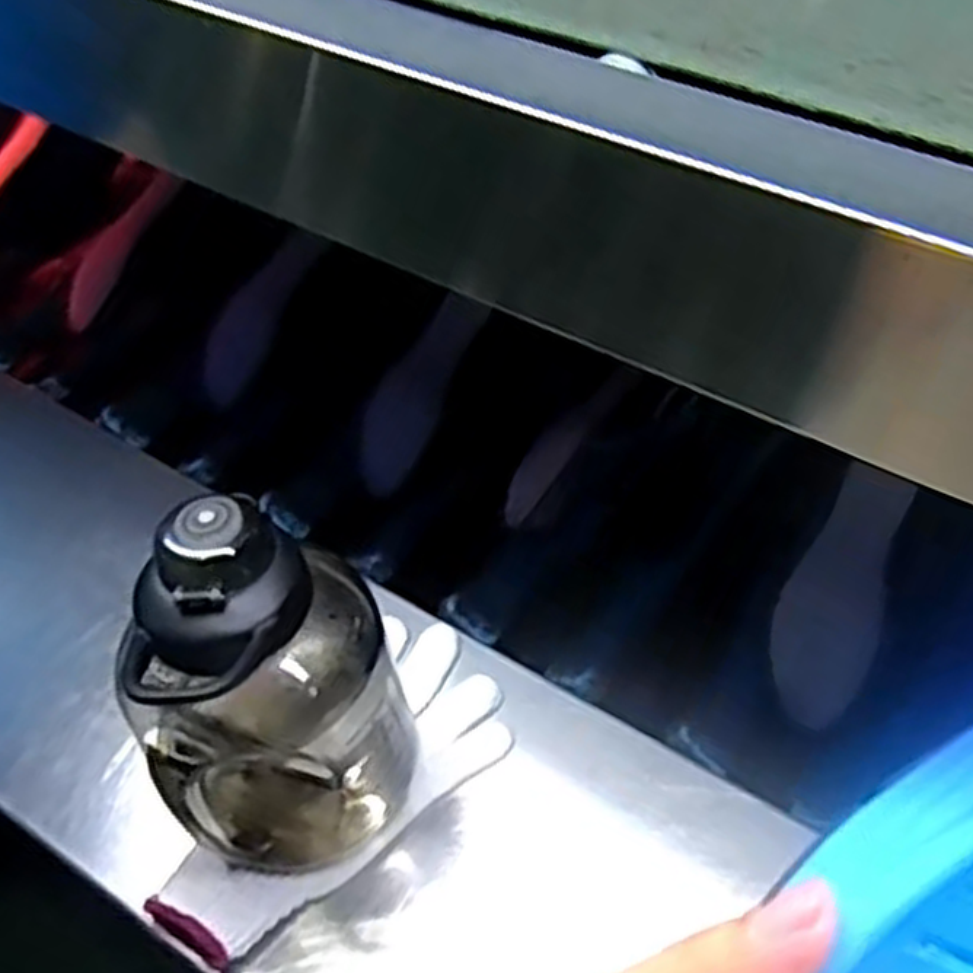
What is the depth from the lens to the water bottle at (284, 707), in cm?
52.8
